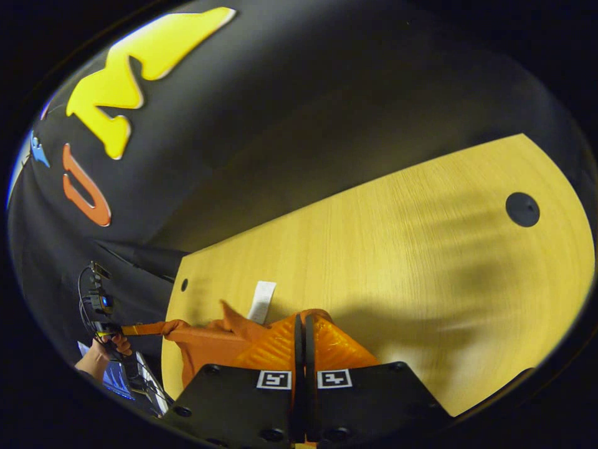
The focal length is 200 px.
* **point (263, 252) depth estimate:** 46.6 centimeters.
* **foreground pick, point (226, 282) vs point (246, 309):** Point (246, 309).
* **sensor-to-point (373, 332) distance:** 23.3 centimeters.
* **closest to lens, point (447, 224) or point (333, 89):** Point (333, 89).
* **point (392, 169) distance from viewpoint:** 32.2 centimeters.
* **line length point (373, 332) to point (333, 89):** 34.9 centimeters.
